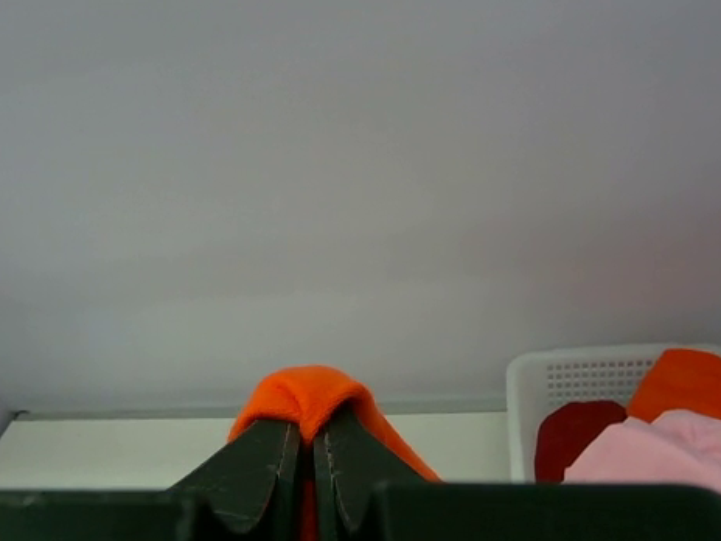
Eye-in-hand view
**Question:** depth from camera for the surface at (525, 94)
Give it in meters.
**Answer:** 0.628 m

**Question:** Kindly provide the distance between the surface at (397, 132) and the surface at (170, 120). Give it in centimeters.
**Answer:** 25.2 cm

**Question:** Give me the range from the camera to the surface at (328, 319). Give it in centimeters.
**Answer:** 83.6 cm

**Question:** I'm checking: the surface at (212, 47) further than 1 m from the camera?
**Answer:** No

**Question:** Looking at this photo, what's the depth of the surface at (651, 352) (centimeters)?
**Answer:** 76.5 cm

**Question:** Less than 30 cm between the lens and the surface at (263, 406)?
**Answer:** Yes

